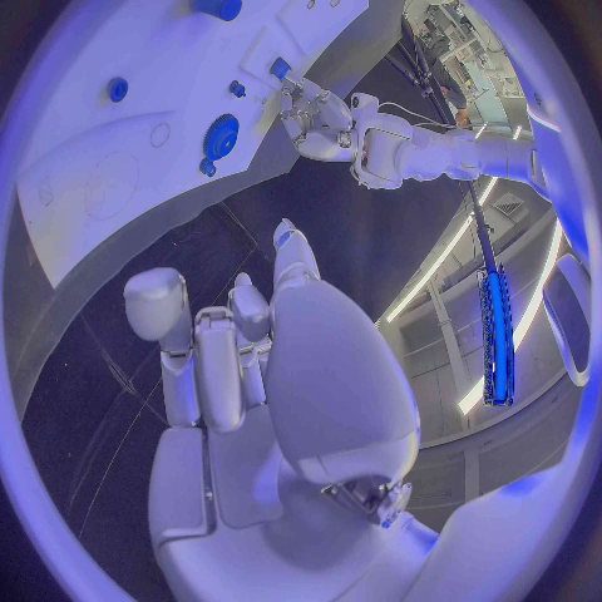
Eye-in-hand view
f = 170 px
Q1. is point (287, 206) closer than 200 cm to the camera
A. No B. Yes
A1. B

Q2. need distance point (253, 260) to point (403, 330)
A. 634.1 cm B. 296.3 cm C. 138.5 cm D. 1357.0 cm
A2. B

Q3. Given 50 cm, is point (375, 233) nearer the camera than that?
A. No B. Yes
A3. A

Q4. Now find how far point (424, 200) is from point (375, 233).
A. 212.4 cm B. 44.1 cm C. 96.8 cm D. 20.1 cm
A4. B

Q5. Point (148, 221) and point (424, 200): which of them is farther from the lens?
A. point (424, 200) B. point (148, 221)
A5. A

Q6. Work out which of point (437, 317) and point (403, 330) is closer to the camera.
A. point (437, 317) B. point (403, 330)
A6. A

